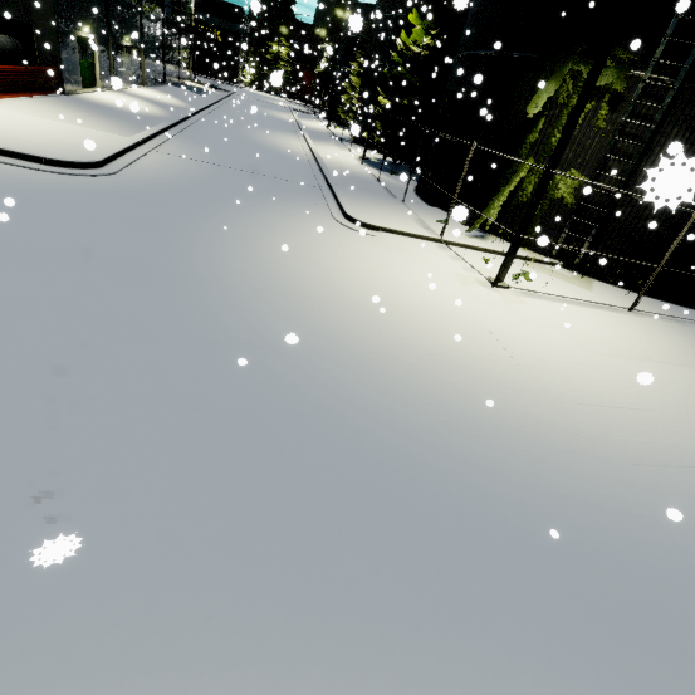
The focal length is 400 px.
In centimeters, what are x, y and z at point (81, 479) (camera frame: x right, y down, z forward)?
(-247, 123, 375)

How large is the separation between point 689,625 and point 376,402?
4.09m

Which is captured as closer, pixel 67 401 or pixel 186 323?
pixel 67 401

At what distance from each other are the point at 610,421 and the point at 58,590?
25.3 ft

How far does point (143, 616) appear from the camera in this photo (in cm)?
292

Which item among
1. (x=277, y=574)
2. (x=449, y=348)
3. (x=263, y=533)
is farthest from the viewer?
(x=449, y=348)

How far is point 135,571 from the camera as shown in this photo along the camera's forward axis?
3.17m

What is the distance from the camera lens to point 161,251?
331 inches

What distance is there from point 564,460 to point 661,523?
1290 mm

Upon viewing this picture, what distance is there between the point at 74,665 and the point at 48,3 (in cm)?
2707

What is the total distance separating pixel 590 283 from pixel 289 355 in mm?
12705

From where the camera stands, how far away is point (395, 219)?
48.5 feet

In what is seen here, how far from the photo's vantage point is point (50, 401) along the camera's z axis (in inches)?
175

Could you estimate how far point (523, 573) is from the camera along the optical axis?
388 centimetres

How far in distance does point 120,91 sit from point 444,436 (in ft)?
110

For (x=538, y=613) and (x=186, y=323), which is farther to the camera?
(x=186, y=323)

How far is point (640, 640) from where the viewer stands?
3.57 metres

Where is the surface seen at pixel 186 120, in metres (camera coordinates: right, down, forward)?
(-9.37, -13.24, 24.46)

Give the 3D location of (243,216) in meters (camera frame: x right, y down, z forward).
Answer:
(-2.94, -3.67, 11.66)

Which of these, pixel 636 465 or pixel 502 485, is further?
pixel 636 465

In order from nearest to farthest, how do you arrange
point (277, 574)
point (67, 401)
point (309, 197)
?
point (277, 574)
point (67, 401)
point (309, 197)

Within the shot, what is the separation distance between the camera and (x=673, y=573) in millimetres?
4311

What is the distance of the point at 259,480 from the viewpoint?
4165 millimetres
